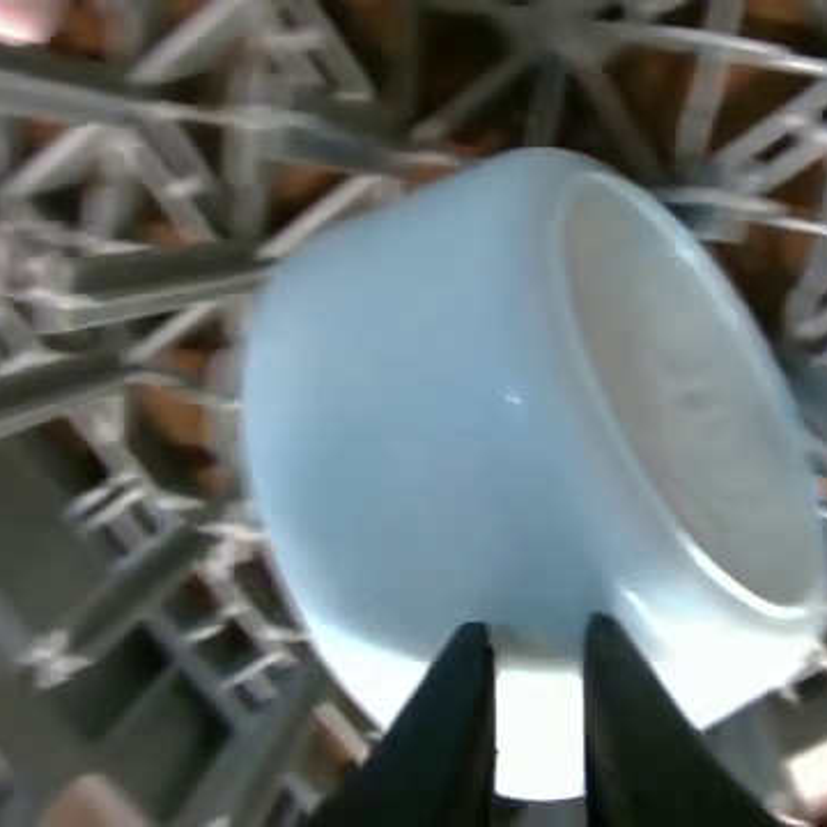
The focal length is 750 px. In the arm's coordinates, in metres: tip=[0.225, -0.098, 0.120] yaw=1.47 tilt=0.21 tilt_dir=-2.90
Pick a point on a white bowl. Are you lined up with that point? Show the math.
White bowl: pixel (508, 437)
Going straight down, the gripper lands at: (520, 676)
Gap right in the picture ≈ -0.002 m
Gap up in the picture ≈ 0.031 m
Picture right, in the arm's axes = (cos(yaw), sin(yaw)) = (cos(1.47), sin(1.47)) = (0.101, 0.995)
Picture up, in the arm's axes = (-sin(yaw), cos(yaw)) = (-0.995, 0.101)
Move = gap right × picture right + gap up × picture up = -0.002 × (0.101, 0.995) + 0.031 × (-0.995, 0.101) = (-0.031, 0.001) m
Target = tip + move = (0.225, -0.098) + (-0.031, 0.001) = (0.194, -0.097) m
Length of the move = √((-0.031)² + 0.001²) = 0.031 m
Lined up (within 0.02 m)? 0.031 ≥ 0.02, so no
